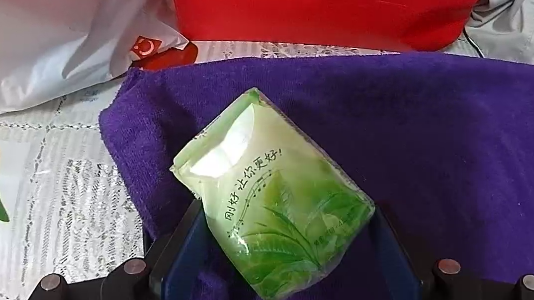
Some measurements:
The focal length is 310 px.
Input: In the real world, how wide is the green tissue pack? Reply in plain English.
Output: 5.2 cm wide.
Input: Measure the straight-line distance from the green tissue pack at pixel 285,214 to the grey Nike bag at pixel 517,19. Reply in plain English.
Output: roughly 26.6 cm
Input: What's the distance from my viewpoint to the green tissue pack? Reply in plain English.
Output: About 10.2 cm.
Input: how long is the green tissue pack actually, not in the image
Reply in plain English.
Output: around 7.3 cm
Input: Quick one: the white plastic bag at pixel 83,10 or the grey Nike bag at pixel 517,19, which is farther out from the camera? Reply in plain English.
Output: The grey Nike bag is further.
